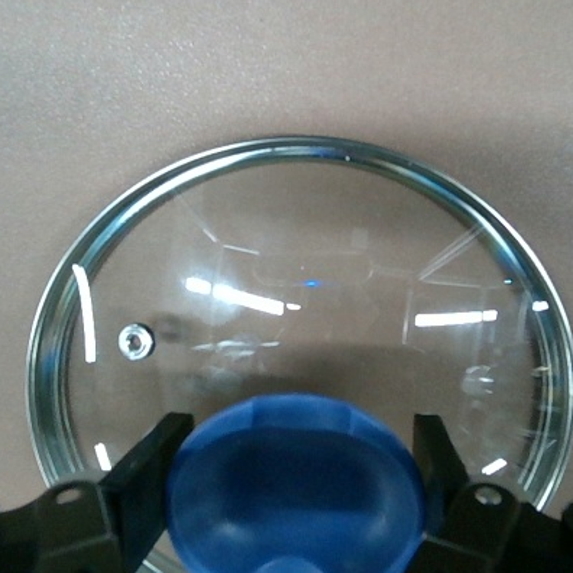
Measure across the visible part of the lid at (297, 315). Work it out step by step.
Physical size ≈ 16.6 cm
Edge pixels: (40, 302), (568, 329)
Size in the image = √((568 - 40)² + (329 - 302)²) = 529 px
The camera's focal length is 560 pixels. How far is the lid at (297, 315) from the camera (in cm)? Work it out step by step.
Distance = focal length × physical size / size in the image = 560 × 16.6 / 529 = 17.6 cm
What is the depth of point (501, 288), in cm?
17.5
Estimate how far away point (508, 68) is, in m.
0.167
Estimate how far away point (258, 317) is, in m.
0.177
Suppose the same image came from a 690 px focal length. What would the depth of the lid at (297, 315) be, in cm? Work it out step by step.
Distance = focal length × physical size / size in the image = 690 × 16.6 / 529 = 21.7 cm
